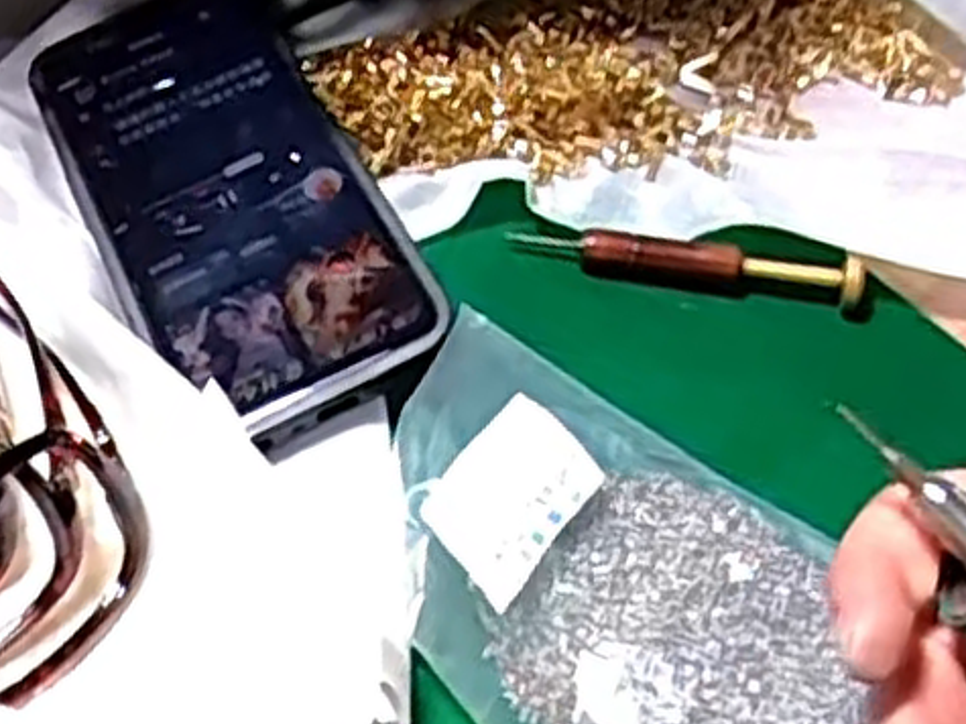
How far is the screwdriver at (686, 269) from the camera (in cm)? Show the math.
Edge pixels: (511, 242), (866, 282)
True size parallel to the image plane ≈ 10.3 cm
Apparent size = √((866 - 511)² + (282 - 242)²) = 357 px
Focal length ≈ 1360 px
Distance = focal length × true size / apparent size = 1360 × 10.3 / 357 = 39.2 cm
